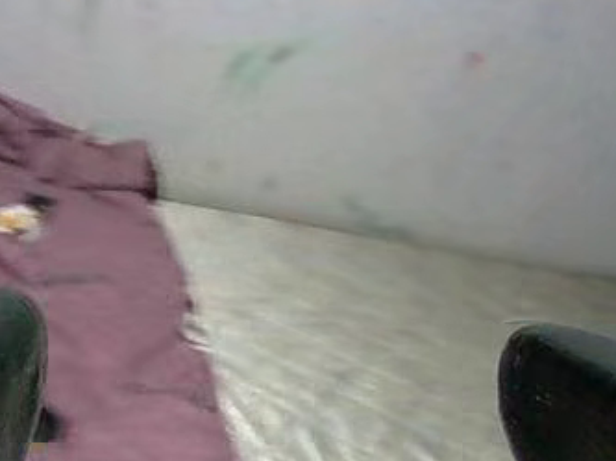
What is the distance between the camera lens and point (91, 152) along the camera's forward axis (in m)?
1.258

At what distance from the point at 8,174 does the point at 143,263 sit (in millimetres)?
286

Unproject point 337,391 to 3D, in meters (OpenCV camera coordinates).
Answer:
(0.036, 0.204, 0.944)

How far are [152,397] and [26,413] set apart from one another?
69.1cm

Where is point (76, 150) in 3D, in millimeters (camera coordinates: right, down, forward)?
(-392, -135, 1250)

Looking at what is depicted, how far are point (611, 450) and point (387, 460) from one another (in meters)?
0.798

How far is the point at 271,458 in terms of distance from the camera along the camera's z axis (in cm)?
77.4

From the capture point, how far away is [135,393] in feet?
2.460

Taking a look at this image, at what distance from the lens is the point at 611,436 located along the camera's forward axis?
0.261 ft

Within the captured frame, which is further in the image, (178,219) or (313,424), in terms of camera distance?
(178,219)

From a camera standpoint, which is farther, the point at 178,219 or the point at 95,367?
the point at 178,219

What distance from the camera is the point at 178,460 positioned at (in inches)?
26.57

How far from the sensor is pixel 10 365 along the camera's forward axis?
81 millimetres

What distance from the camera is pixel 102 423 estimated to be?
2.276ft

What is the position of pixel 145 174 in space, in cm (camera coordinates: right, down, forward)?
(-27.8, -9.4, 126.7)

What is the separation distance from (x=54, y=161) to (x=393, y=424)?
695mm

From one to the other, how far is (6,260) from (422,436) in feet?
1.841

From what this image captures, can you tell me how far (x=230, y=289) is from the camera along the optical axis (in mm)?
1128

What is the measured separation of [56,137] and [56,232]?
0.293 metres

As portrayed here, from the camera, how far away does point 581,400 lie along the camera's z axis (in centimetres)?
8.5
